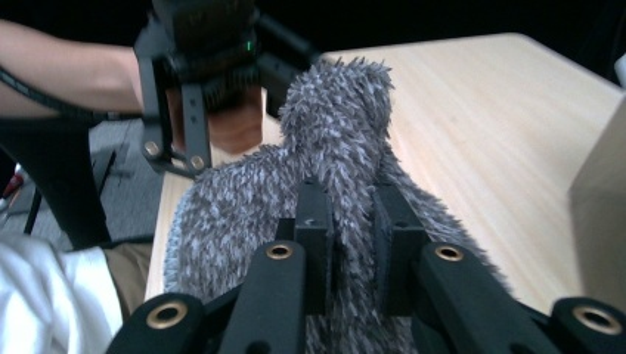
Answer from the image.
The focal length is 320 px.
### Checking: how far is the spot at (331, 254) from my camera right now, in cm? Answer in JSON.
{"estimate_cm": 7.9}

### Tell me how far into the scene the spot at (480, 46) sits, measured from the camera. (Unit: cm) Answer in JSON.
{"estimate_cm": 55.3}

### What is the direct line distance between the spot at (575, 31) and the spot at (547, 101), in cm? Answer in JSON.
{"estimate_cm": 121.8}

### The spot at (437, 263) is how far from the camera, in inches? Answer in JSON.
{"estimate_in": 2.5}

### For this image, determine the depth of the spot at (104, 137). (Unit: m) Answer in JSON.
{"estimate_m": 1.492}

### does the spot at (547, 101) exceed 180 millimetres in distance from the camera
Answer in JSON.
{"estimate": true}

